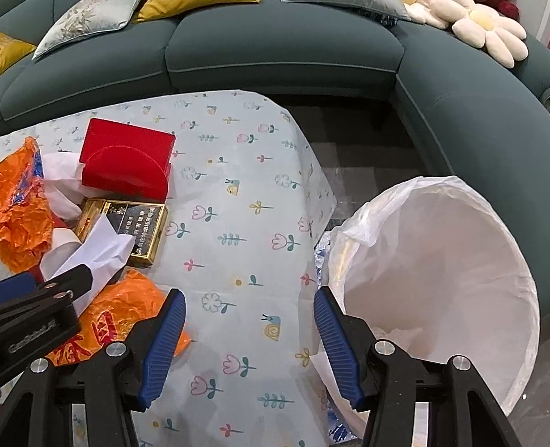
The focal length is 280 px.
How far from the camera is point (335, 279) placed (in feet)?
0.62

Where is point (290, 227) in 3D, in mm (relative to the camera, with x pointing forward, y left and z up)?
(246, -14, -4)

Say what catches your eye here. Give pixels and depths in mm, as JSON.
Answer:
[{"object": "white-lined bin", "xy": [449, 265], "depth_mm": 307}]

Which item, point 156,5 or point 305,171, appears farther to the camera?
point 156,5

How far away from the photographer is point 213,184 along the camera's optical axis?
0.27m

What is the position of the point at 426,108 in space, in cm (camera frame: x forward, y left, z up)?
(57.8, -38.3, 28.2)

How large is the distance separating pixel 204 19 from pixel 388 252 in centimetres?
79.5

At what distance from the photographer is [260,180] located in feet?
0.89

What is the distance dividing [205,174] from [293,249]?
11.9 cm

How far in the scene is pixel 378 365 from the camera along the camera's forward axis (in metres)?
0.07

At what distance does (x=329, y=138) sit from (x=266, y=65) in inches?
14.84

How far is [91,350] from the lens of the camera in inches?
6.08

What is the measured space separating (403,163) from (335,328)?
3.180 ft

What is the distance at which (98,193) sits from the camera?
0.24 m

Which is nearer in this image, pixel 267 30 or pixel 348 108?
pixel 267 30

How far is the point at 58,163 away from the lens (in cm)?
21.4

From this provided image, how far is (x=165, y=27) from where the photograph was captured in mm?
654

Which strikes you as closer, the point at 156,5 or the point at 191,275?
the point at 191,275
